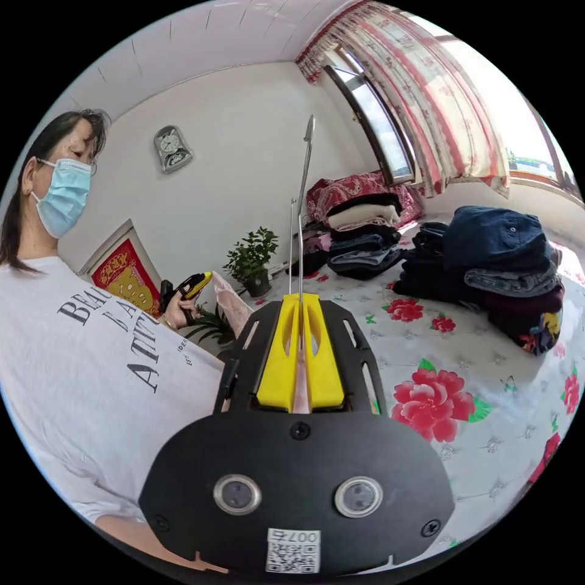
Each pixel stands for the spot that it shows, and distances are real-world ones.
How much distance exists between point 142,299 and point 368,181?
2479 millimetres

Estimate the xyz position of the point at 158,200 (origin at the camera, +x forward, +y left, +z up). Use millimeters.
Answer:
(1126, 1234, 895)

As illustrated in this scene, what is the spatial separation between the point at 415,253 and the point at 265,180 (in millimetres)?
1458

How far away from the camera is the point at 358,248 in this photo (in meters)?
0.815

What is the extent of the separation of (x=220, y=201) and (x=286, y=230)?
0.682m

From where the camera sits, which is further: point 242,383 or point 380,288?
point 380,288

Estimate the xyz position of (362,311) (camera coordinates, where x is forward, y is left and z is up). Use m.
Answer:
(0.681, -0.292, -0.057)

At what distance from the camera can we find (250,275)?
3.557 ft

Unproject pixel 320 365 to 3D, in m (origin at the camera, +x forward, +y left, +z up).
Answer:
(0.070, -0.012, -0.029)

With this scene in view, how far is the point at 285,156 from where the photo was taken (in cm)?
135.8

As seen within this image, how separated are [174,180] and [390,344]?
1.954 m

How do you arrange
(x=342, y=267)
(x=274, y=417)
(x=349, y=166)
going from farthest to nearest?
(x=349, y=166), (x=342, y=267), (x=274, y=417)

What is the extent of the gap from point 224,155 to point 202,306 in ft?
4.665

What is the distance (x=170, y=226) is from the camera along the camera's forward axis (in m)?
1.250

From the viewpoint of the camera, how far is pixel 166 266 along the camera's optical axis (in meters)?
1.336

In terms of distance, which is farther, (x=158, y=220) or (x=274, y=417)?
(x=158, y=220)

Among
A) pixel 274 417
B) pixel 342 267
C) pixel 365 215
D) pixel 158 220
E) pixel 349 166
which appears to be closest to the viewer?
pixel 274 417

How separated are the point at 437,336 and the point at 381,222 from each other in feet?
1.896

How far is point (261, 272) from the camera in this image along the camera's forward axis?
3.743 ft

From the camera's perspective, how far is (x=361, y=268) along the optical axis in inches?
34.08

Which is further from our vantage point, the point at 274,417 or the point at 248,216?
the point at 248,216

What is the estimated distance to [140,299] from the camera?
136.0 centimetres

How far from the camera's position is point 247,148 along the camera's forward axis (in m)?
1.231
